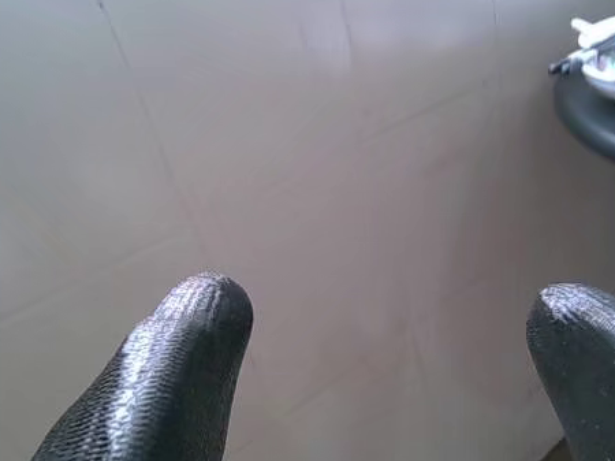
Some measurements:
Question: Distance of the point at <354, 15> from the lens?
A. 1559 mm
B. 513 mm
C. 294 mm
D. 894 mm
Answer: B.

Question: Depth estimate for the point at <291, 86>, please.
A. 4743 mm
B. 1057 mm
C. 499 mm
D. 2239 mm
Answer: C.

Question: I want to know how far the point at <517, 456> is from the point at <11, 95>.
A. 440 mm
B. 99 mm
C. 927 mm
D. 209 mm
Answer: C.

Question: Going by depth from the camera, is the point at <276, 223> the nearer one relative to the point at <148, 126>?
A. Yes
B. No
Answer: B.

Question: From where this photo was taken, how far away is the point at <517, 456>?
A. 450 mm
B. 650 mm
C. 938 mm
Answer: C.

